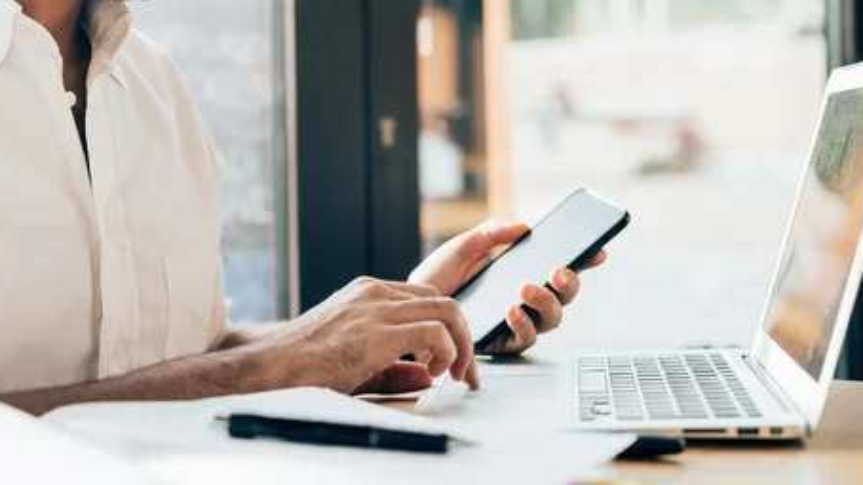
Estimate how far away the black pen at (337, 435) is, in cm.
76.8
